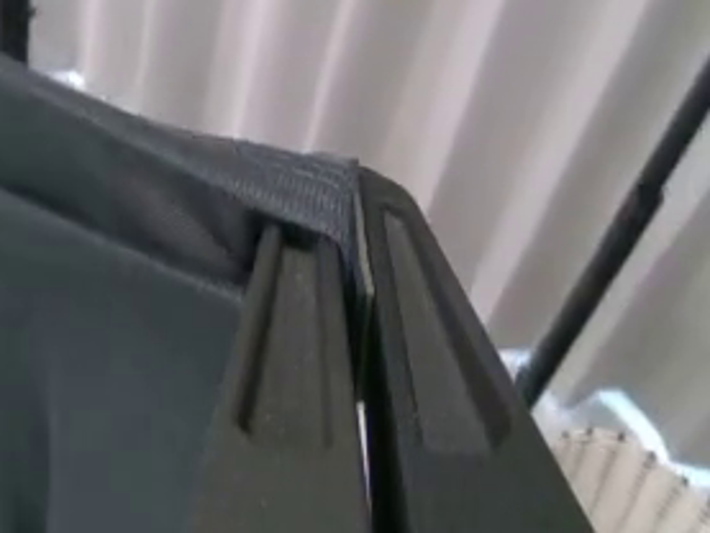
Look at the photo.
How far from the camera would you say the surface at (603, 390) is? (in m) It's about 1.53 metres away.
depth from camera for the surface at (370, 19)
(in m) Maybe 1.40 metres.
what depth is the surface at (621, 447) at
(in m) About 0.90 metres.
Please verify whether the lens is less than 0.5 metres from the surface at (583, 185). No.
